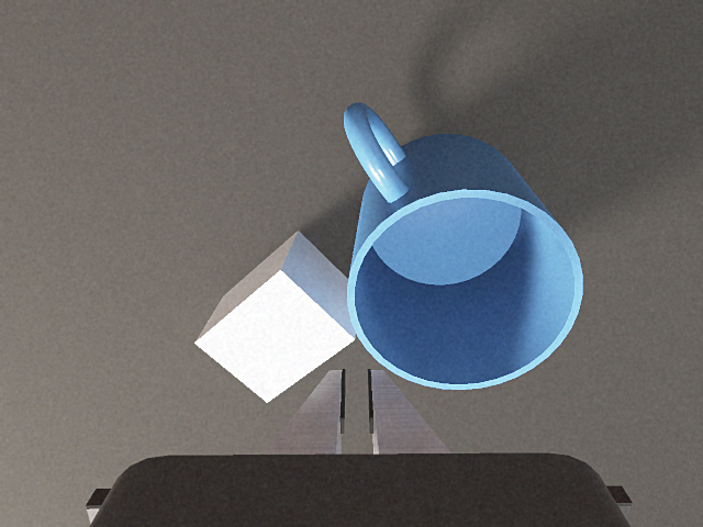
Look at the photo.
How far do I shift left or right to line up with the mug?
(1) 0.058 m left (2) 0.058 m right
(2) 0.058 m right
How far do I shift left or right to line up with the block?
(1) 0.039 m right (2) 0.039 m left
(2) 0.039 m left
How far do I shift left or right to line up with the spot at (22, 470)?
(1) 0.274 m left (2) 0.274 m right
(1) 0.274 m left
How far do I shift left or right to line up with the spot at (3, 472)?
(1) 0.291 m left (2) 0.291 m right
(1) 0.291 m left
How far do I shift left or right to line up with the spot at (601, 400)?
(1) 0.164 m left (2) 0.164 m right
(2) 0.164 m right
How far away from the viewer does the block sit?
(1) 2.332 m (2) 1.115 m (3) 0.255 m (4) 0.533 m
(3) 0.255 m
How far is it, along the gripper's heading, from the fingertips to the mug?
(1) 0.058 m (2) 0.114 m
(2) 0.114 m
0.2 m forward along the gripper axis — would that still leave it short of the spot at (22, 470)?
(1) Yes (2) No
(2) No
